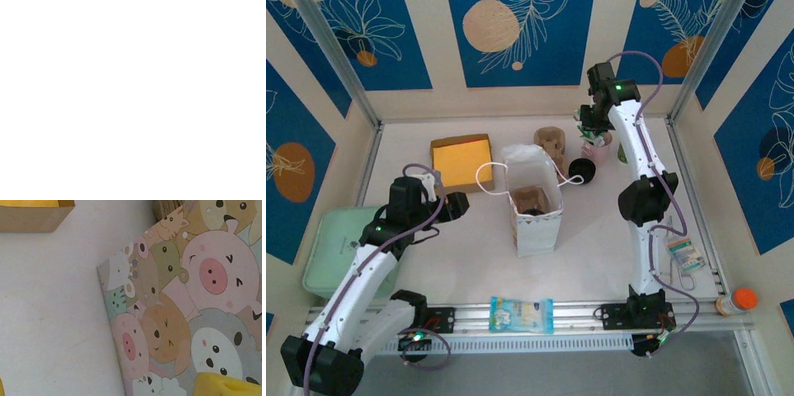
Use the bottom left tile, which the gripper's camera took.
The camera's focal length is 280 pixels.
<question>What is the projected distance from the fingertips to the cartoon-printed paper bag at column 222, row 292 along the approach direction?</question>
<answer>10.8cm</answer>
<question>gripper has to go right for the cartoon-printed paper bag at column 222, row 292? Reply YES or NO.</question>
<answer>YES</answer>
